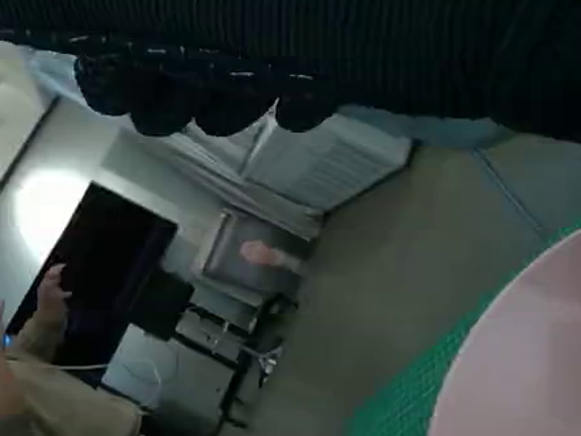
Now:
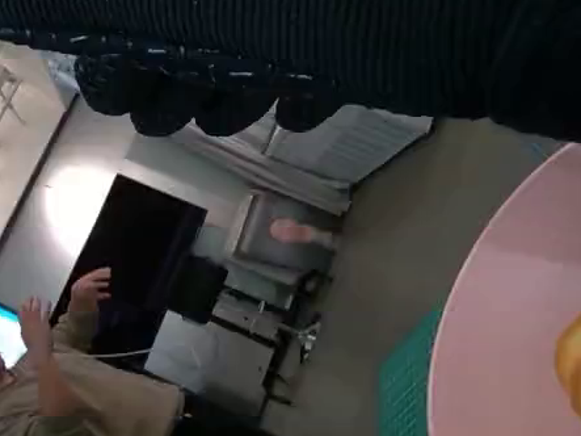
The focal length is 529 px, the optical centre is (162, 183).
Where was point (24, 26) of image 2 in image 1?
on the gripper
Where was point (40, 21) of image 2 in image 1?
on the gripper
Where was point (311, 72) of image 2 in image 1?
on the gripper
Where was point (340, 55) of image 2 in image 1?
on the gripper
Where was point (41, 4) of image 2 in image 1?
on the gripper
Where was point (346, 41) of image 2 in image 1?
on the gripper
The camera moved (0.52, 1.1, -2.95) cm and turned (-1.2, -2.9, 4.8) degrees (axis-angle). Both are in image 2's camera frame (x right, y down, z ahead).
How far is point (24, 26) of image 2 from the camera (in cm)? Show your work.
Same point in image 1: it moves with the camera, so can't triangulate
Depth by eye ≈ 8.4 cm
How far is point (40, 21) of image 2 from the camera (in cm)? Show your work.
Same point in image 1: it moves with the camera, so can't triangulate
Depth by eye ≈ 8.2 cm
